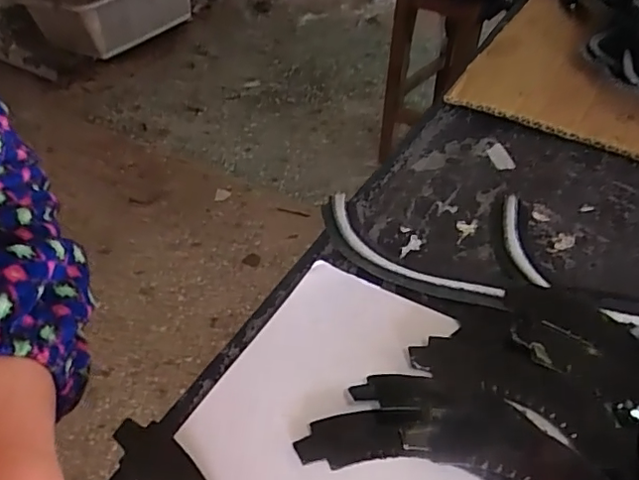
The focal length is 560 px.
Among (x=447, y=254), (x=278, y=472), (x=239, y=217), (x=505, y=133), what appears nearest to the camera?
(x=278, y=472)

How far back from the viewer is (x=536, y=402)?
21.2 centimetres

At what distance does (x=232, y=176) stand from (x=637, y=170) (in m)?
1.401

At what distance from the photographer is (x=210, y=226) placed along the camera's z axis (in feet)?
4.895

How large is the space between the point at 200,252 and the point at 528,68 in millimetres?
1122

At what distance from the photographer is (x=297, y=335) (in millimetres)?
239

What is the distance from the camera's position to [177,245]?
1401mm

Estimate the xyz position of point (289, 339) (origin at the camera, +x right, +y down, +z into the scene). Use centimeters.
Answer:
(-1.3, 4.2, 23.8)

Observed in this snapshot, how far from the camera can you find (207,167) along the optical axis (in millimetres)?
1685

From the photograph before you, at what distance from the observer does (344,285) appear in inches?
10.22

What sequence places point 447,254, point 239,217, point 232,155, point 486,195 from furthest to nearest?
point 232,155 → point 239,217 → point 486,195 → point 447,254

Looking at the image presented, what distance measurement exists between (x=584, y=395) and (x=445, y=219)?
4.52 inches

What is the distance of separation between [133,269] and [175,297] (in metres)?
0.137

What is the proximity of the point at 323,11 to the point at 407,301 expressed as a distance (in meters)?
2.574

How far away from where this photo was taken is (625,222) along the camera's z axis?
29.3 centimetres

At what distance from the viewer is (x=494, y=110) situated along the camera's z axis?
14.13 inches

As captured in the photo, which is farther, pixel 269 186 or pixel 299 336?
pixel 269 186

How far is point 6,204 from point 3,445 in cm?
13.1

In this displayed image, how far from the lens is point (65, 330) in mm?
227

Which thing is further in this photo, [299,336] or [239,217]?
[239,217]

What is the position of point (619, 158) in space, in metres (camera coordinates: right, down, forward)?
(0.178, -0.049, 0.333)

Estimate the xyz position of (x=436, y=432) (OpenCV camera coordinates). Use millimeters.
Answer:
(42, 70, 204)

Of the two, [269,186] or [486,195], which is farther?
[269,186]
